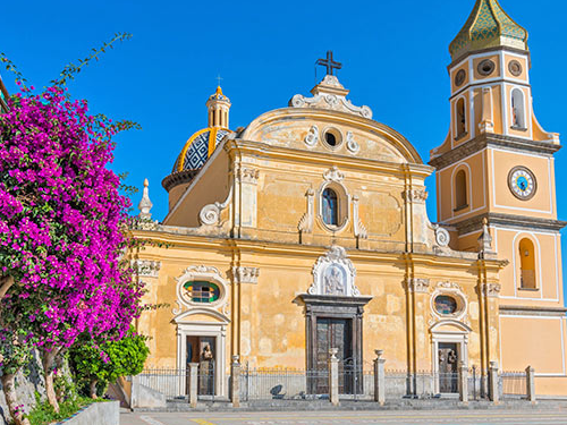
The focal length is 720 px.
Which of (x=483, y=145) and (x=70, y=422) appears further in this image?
(x=483, y=145)

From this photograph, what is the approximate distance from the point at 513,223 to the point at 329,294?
432 inches

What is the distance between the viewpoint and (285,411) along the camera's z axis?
2290 cm

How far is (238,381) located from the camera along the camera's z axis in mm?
23395

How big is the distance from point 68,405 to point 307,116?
1813 cm

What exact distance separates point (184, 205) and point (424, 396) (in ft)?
50.3

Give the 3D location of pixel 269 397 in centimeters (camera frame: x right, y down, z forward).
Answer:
(-51, 660, 2571)

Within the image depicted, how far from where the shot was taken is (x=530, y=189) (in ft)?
114

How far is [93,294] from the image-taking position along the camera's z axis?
8.69m

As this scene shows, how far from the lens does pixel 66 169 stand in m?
7.77

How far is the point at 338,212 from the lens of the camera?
29.3 m

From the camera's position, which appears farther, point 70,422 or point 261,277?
point 261,277

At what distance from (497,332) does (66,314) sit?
25183 millimetres

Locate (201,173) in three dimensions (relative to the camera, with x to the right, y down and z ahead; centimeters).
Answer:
(-371, -174, 3224)

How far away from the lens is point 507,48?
3552 cm

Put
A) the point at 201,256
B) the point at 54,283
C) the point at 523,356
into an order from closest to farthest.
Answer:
the point at 54,283 < the point at 201,256 < the point at 523,356

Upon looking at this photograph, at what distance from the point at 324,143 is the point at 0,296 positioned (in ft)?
72.7

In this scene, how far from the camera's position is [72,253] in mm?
7569

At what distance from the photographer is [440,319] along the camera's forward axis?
2955 cm

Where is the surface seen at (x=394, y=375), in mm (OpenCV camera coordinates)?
(4285, 6326, 27931)

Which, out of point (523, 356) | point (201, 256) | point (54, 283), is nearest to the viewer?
point (54, 283)

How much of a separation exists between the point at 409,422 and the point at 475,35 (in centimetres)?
2287

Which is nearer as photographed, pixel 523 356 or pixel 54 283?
pixel 54 283
